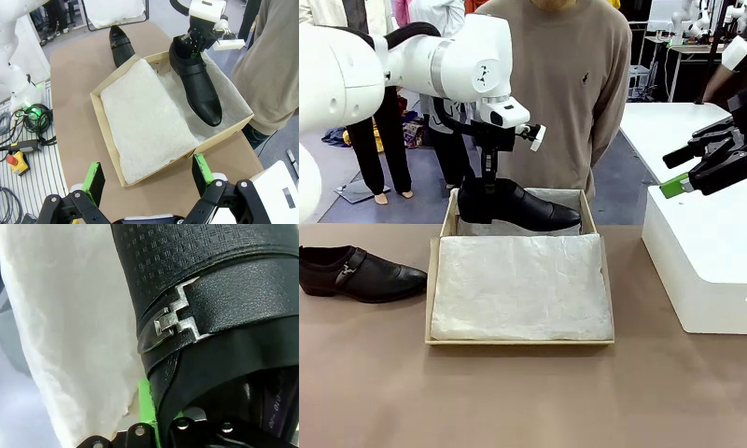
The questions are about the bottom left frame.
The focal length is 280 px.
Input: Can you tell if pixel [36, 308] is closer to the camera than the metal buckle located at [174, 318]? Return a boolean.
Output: false
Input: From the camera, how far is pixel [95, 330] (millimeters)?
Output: 297 mm
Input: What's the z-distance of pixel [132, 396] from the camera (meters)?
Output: 0.29 m
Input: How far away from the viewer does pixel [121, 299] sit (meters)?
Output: 0.29 m
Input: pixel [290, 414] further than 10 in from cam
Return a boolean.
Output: false
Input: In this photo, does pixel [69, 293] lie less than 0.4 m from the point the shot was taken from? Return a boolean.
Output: true
